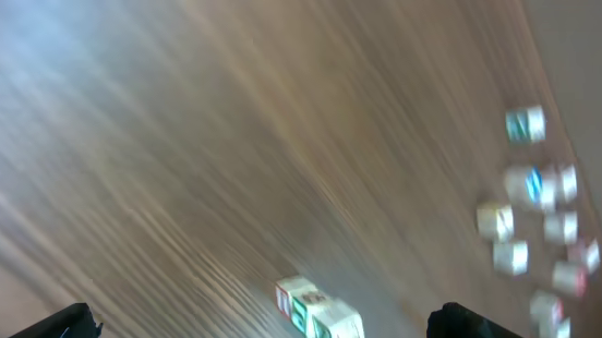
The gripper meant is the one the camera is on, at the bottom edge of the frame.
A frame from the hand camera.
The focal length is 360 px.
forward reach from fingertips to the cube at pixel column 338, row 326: 13.6 cm
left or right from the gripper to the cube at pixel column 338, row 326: right
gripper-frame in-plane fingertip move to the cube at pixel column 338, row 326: right by 5.7 cm, then down by 14.3 cm
